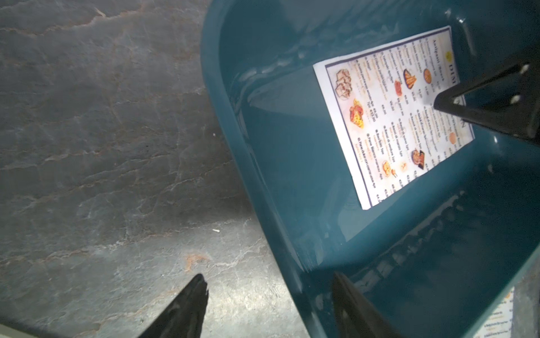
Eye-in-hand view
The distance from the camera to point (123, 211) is 132 mm.
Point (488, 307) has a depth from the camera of 128 mm.
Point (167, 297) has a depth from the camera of 138 mm.
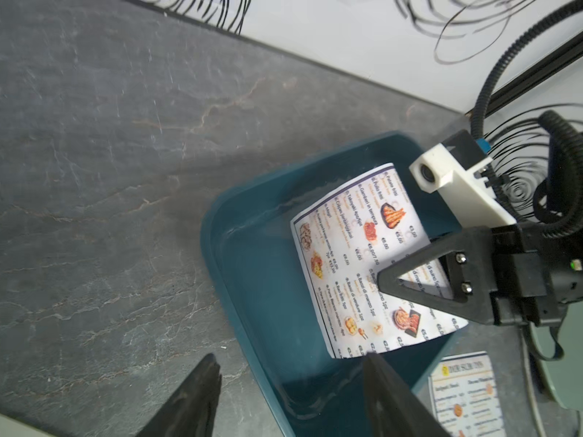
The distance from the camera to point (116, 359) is 212 mm.
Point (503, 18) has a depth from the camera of 446 mm.
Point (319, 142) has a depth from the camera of 390 mm.
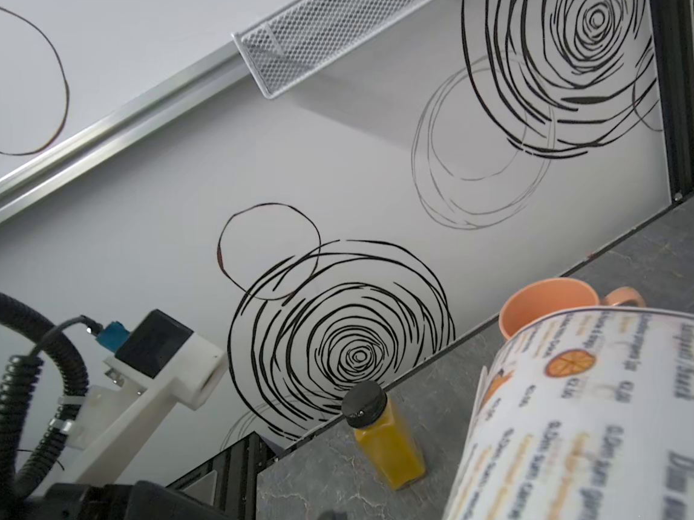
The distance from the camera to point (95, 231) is 481 mm.
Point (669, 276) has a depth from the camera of 421 mm.
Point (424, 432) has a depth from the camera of 434 mm.
